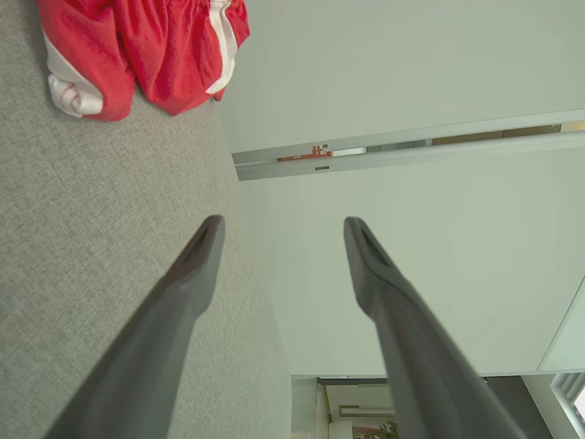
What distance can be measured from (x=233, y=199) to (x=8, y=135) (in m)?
0.294

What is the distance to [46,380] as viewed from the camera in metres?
0.133

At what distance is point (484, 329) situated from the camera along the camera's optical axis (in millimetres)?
1042

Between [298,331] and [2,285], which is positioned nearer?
[2,285]

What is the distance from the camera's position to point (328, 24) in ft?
1.935

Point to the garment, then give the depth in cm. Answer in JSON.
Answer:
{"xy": [147, 52], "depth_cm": 17.4}

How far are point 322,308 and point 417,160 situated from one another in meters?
0.574

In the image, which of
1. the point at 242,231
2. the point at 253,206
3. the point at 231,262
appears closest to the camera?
the point at 231,262

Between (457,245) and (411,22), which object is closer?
(411,22)

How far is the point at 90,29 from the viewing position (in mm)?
134

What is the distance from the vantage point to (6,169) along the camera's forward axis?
11.8 centimetres

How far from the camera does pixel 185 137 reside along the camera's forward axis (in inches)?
10.82

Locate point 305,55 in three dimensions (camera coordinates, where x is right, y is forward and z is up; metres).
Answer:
(0.028, 0.623, 0.350)

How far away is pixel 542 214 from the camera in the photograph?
2.604ft

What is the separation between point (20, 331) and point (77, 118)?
0.366 ft

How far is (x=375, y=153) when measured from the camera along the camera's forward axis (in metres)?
0.736

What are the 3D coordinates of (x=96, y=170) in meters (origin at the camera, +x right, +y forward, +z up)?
(-0.115, 0.166, 0.029)

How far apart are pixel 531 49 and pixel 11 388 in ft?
2.880
